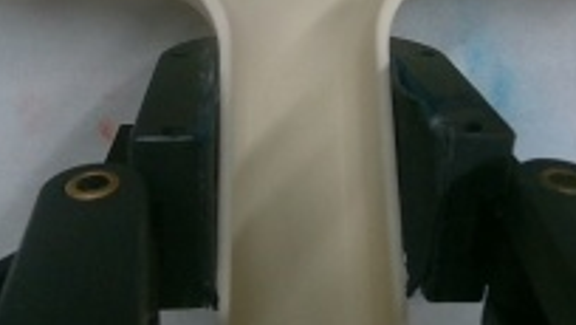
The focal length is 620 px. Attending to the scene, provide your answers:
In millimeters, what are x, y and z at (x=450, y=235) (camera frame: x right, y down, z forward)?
(19, 9, 74)

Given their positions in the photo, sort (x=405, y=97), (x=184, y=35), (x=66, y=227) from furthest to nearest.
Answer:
1. (x=184, y=35)
2. (x=405, y=97)
3. (x=66, y=227)

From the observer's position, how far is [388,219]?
3.55 inches

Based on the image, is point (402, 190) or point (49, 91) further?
point (49, 91)

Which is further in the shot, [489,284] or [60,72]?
[60,72]

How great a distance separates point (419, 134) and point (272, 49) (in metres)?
0.034

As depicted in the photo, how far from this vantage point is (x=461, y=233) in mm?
74

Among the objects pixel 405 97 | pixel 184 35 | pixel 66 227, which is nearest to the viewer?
pixel 66 227

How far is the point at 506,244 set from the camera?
7.0 centimetres

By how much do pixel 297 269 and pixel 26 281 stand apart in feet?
0.166

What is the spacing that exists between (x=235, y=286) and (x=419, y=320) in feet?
0.113

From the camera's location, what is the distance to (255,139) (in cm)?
9.9

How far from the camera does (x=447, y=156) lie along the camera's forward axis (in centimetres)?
7.1

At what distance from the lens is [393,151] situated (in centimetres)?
8.7

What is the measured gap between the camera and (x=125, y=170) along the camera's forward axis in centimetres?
6.8

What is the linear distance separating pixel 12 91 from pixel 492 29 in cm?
8.9

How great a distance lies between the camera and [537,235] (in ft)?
0.205

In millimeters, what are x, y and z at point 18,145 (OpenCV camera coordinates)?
(-48, -3, 107)

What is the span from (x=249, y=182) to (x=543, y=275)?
49 millimetres

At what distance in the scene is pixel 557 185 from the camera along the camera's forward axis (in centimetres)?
6.8

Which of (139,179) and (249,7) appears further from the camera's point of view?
(249,7)

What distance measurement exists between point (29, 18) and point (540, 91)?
9.5 centimetres

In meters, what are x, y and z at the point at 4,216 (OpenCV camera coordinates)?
(-0.050, 0.009, 0.106)
